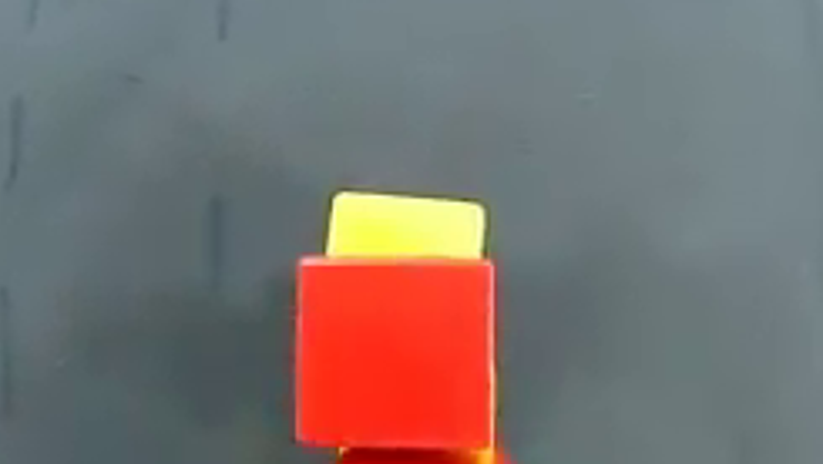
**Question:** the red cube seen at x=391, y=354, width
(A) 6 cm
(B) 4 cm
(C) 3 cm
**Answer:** C

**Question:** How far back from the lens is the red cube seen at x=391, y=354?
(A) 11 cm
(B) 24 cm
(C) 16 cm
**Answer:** A

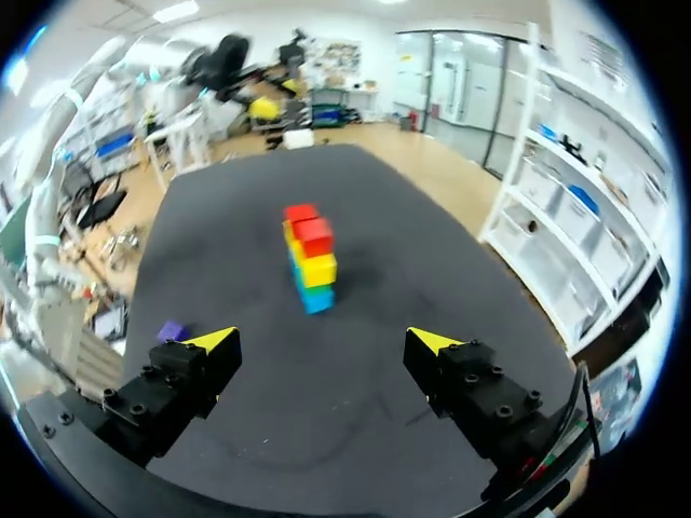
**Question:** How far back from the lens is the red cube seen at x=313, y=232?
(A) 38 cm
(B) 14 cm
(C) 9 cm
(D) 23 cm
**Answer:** D

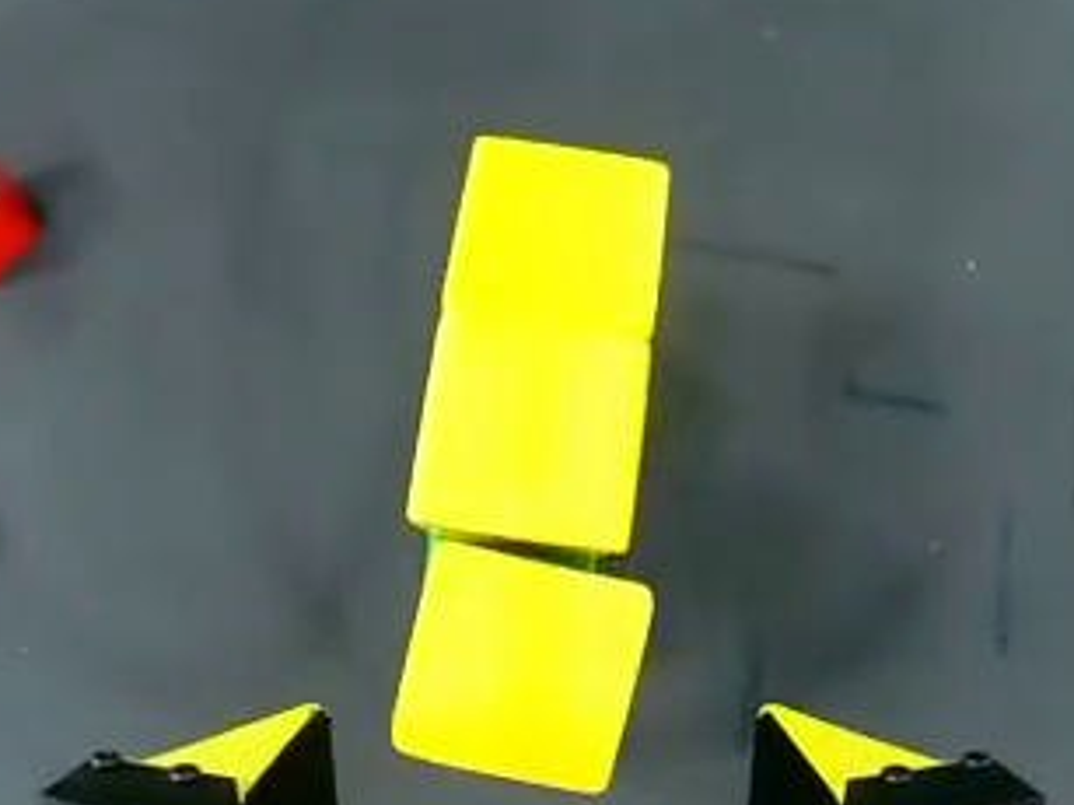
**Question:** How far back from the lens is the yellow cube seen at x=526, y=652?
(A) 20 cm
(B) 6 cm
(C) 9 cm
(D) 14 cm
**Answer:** C

